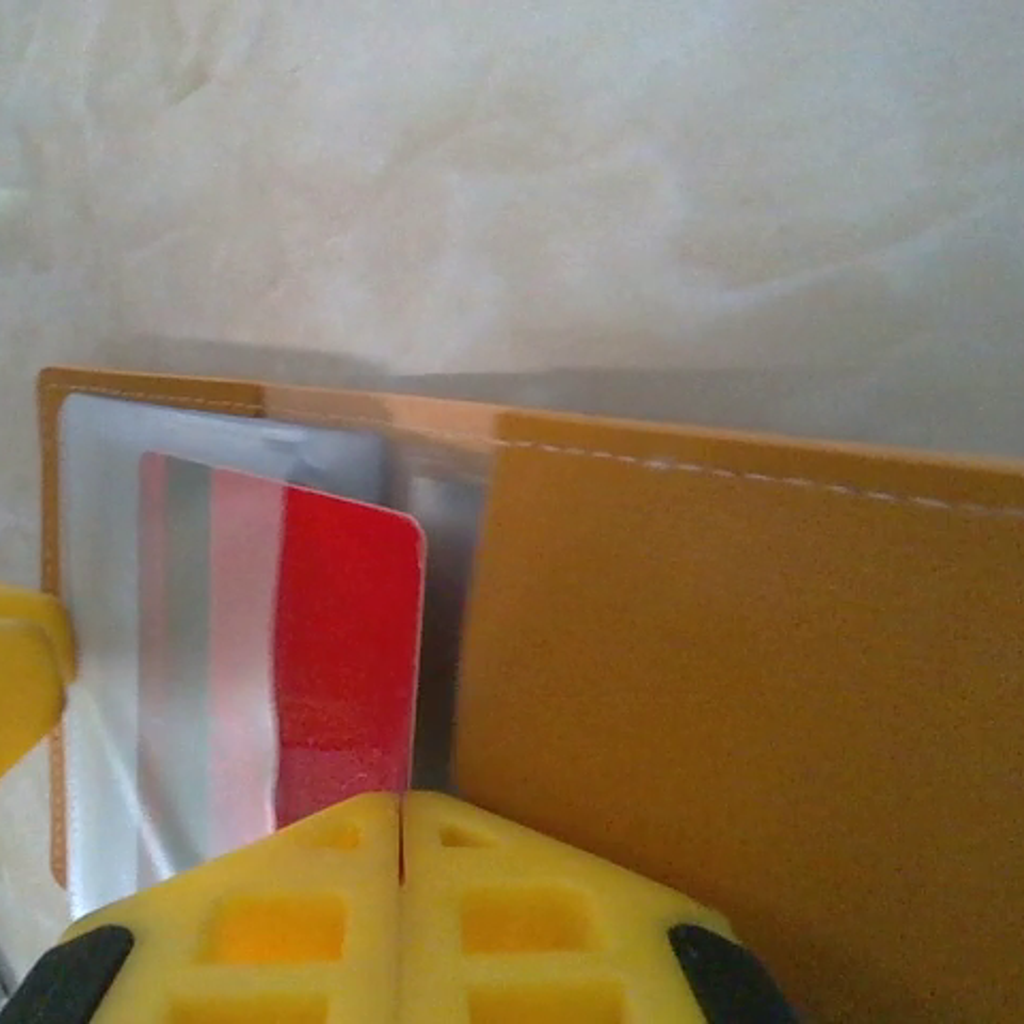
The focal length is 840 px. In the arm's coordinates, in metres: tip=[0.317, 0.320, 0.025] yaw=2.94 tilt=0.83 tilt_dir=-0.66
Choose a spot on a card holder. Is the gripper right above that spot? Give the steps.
Card holder: at (766, 673)
Where the gripper would land: (472, 799)
Error right in the picture ≈ 0.038 m
Error up in the picture ≈ 0.025 m
Picture right, in the arm's axes = (cos(yaw), sin(yaw)) = (cos(2.94), sin(2.94)) = (-0.980, 0.200)
Picture up, in the arm's axes = (-sin(yaw), cos(yaw)) = (-0.200, -0.980)
Move = error right × picture right + error up × picture up = 0.038 × (-0.980, 0.200) + 0.025 × (-0.200, -0.980) = (-0.042, -0.017) m
Goal = tip + move = (0.317, 0.320) + (-0.042, -0.017) = (0.275, 0.303) m
Distance to move = √((-0.042)² + (-0.017)²) = 0.045 m
Lined up (within 0.02 m)? 0.045 ≥ 0.02, so no
